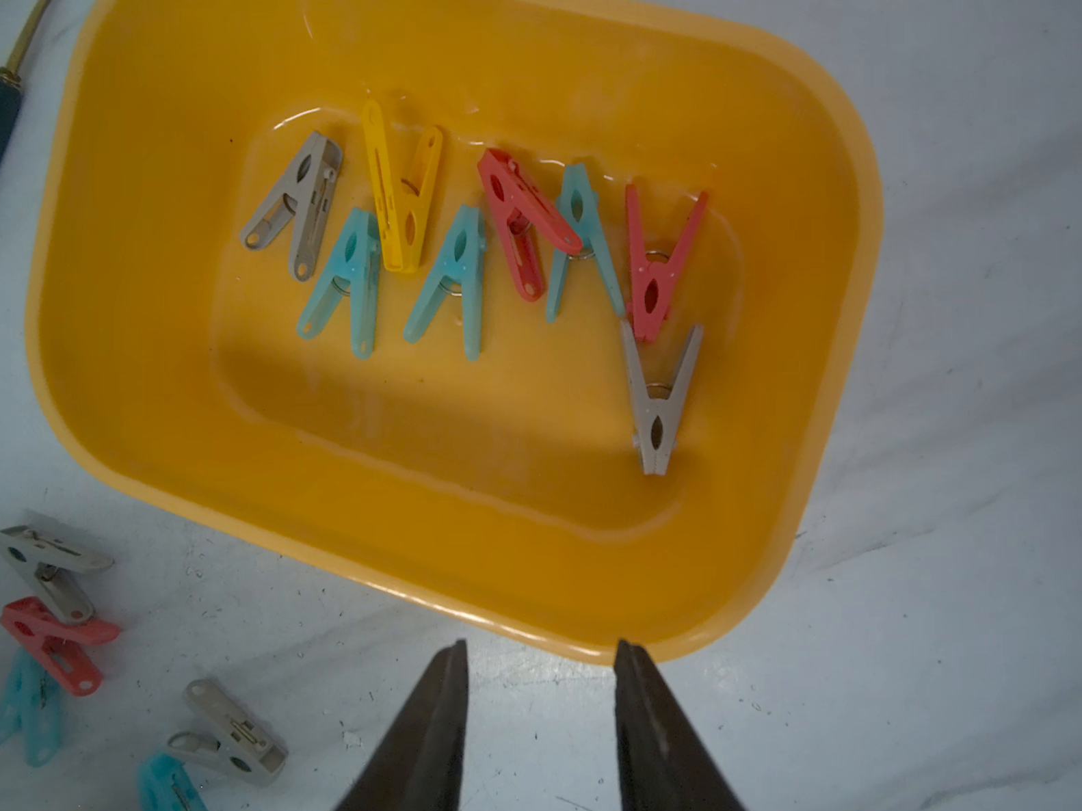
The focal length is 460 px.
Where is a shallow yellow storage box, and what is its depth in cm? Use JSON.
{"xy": [136, 441], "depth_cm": 17.5}
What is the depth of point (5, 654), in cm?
23.0
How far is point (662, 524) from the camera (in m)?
0.184
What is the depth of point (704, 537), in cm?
16.5
